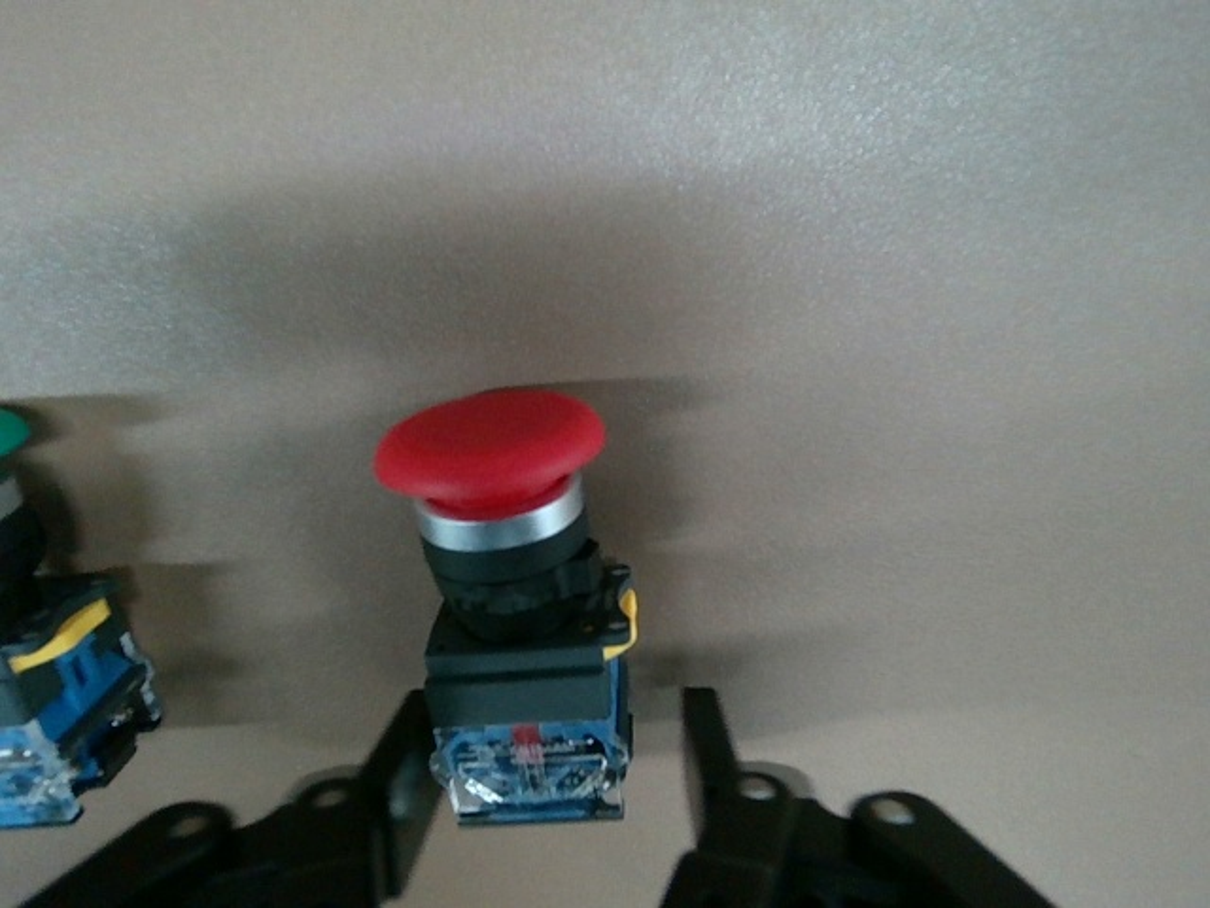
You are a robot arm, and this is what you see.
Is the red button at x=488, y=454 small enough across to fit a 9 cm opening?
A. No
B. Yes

B.

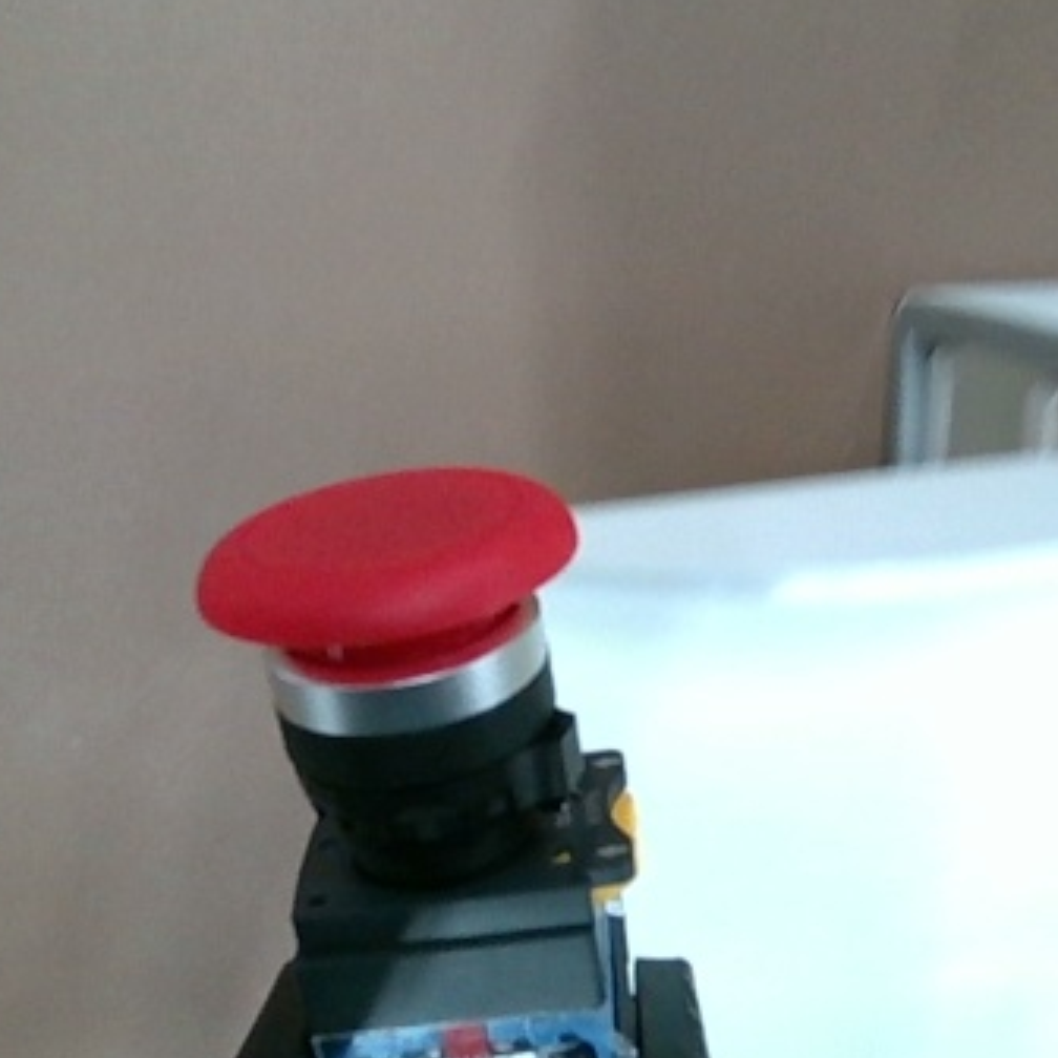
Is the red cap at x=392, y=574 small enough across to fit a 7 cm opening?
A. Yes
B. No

A.

